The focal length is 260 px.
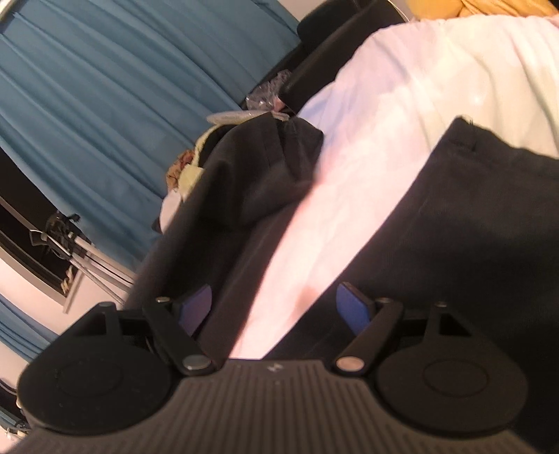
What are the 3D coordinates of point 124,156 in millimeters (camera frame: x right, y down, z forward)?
(-822, -378, 1188)

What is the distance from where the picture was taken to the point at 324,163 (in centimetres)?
30.6

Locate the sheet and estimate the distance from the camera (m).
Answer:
[367, 157], 0.256 m

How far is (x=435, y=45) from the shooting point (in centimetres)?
26.2

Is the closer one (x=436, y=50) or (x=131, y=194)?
(x=436, y=50)

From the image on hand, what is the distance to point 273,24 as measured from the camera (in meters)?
1.250

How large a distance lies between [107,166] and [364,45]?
1.318 metres

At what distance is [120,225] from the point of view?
1277 mm

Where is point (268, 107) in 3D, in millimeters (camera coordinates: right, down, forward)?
(-47, -574, 1160)

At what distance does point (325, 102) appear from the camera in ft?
1.353

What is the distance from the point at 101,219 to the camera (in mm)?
1215

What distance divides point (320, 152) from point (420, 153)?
143mm

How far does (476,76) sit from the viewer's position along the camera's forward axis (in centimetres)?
18.5

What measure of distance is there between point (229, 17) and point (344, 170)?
4.870ft

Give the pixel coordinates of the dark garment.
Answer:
(454, 227)

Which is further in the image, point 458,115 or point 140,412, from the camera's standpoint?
point 458,115

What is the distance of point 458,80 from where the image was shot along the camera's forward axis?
0.204 m

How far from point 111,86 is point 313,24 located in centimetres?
112.1

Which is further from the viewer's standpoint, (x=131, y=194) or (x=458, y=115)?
(x=131, y=194)
